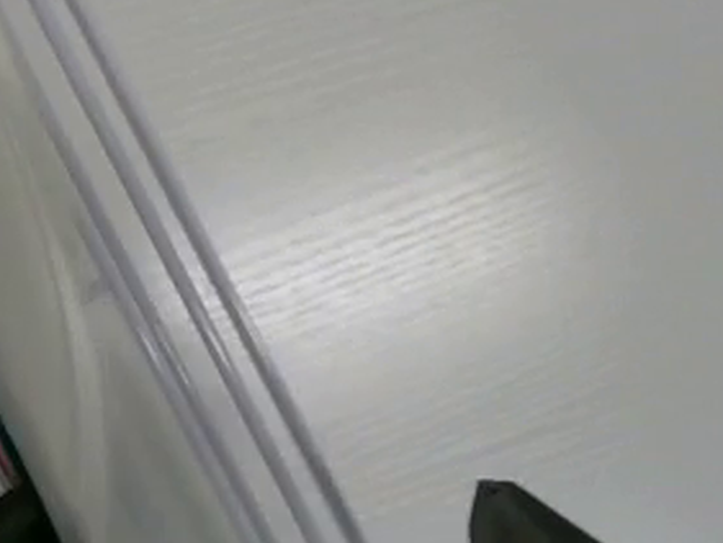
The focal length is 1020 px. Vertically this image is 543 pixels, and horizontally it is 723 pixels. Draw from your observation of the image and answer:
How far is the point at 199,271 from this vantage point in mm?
286

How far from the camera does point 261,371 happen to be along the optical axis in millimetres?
289

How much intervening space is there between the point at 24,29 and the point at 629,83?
18.1 centimetres

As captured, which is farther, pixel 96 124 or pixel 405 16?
pixel 405 16

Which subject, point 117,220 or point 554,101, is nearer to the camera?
point 117,220

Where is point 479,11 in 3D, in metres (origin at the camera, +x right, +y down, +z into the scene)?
(0.035, -0.077, 0.312)

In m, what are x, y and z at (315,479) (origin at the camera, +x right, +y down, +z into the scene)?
(-0.014, 0.061, 0.292)

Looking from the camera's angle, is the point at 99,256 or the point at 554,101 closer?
the point at 99,256

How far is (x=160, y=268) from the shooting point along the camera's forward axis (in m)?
0.283

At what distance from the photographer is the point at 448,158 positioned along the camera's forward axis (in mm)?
307

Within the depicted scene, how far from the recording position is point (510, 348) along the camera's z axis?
1.016 ft

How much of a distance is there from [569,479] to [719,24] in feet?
0.493

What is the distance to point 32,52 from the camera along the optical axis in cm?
27.8

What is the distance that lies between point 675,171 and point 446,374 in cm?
9.8

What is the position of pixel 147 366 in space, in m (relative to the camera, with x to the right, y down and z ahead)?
(-0.060, 0.027, 0.281)

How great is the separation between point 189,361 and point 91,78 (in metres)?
0.083

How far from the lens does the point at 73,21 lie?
0.922ft

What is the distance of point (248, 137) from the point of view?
11.51 inches

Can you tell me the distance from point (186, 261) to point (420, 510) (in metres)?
0.101

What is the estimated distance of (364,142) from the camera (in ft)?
0.987

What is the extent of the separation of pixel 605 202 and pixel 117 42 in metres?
0.153
